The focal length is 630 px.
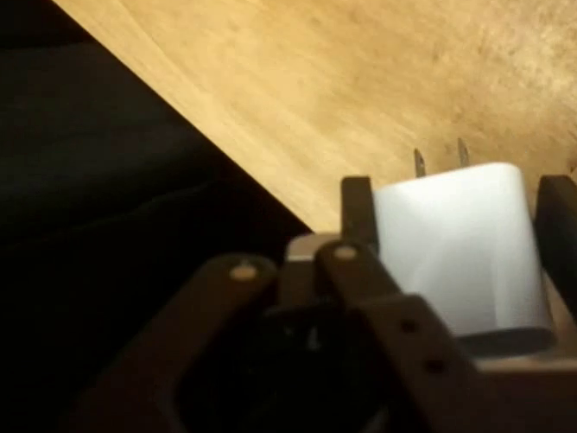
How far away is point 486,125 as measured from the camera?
0.249 metres

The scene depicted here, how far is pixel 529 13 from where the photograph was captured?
0.770 ft

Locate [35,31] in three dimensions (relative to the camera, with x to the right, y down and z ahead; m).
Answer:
(-0.126, -0.094, 0.334)

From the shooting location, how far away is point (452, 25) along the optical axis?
250 millimetres

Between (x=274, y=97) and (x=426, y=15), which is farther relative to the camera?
(x=274, y=97)

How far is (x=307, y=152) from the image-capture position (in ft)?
0.949

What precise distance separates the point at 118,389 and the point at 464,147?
197mm

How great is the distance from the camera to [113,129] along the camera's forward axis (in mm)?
293

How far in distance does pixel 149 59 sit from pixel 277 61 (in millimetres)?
72

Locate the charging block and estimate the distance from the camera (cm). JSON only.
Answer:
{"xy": [462, 262], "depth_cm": 15.4}

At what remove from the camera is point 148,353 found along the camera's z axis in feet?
0.319

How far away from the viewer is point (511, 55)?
0.789 ft

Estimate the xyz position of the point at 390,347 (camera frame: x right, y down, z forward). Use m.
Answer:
(0.014, 0.018, 0.089)

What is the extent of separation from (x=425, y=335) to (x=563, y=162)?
0.575 feet

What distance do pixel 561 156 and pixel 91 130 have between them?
0.197 metres

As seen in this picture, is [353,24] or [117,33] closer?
[353,24]

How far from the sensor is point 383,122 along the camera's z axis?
27.0 centimetres

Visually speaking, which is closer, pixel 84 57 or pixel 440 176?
pixel 440 176
